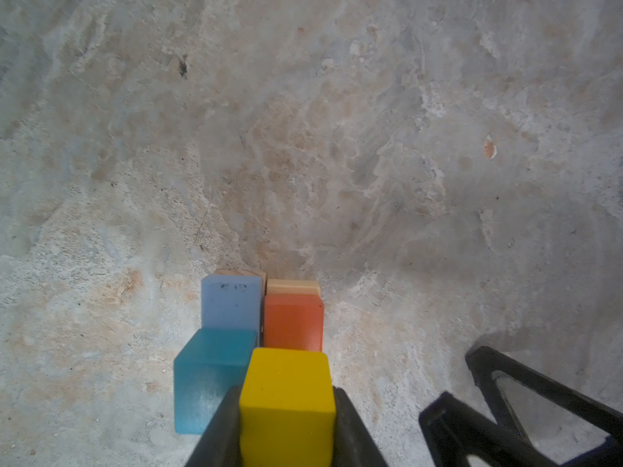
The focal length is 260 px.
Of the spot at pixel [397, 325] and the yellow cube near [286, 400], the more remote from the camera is the spot at pixel [397, 325].
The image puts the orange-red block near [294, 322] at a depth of 12.7 centimetres.
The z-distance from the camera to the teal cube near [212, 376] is 9.6 centimetres.
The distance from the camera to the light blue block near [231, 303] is 12.4 centimetres.
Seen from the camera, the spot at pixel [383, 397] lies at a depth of 17.0 centimetres.
